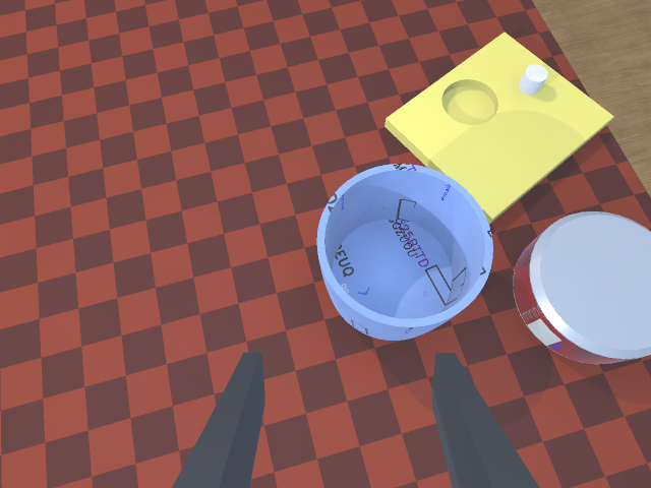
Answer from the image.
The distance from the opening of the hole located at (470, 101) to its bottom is 0.3 in.
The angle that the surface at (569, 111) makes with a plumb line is 90 deg.
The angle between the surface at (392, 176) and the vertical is 1 deg.
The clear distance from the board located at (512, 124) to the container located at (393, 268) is 1.2 in.
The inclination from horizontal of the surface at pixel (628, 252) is 0 deg.
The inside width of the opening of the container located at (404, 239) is 3.2 in.
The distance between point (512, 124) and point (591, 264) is 4.5 in.
